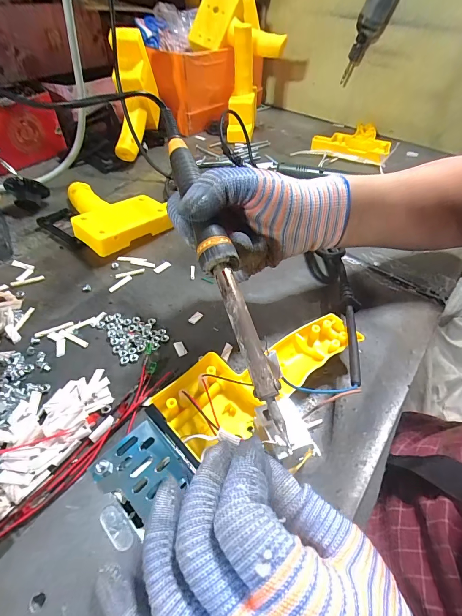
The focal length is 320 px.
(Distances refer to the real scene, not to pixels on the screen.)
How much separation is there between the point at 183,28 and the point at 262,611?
77.4 centimetres

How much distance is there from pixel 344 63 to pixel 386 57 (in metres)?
0.089

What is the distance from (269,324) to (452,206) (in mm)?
195

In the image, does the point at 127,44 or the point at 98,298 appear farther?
the point at 127,44

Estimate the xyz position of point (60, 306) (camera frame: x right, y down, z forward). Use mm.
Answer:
(-163, -1, 309)

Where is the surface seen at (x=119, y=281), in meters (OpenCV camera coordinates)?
(-0.114, -0.027, 0.331)

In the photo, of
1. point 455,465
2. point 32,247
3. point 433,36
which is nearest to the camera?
point 455,465

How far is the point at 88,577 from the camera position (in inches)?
6.42

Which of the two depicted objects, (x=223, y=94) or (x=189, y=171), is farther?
(x=223, y=94)

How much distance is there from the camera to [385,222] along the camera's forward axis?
282mm

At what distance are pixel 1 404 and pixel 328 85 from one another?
2.530 ft

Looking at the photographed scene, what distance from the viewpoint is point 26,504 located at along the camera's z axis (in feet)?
0.652

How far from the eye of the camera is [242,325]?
0.188 metres

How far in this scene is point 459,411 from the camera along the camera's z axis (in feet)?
3.397

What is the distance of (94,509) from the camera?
181 millimetres

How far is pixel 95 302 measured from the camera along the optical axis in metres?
0.312

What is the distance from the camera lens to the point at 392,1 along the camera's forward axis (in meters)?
0.513

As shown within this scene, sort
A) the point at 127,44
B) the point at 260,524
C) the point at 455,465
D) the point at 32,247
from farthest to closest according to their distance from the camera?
the point at 127,44 > the point at 32,247 > the point at 455,465 > the point at 260,524

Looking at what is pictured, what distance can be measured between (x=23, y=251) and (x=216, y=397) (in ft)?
0.921

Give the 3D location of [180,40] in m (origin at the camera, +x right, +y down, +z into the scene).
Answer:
(-0.091, -0.478, 0.580)

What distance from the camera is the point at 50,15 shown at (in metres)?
0.510

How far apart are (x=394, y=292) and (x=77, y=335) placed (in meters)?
0.315

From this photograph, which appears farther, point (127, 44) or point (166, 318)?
point (127, 44)
